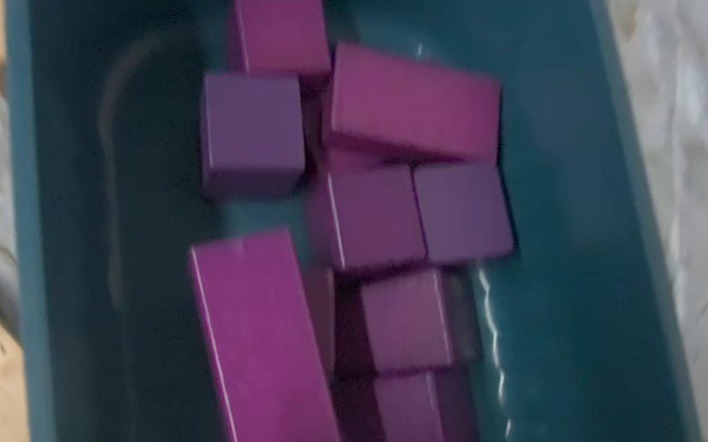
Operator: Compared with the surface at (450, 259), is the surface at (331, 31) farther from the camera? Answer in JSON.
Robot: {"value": true}
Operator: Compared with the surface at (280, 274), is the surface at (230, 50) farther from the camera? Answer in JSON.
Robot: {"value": true}
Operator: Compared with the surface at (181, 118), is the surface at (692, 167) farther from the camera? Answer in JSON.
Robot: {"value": true}
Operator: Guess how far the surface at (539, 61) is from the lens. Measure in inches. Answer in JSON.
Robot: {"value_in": 8.0}
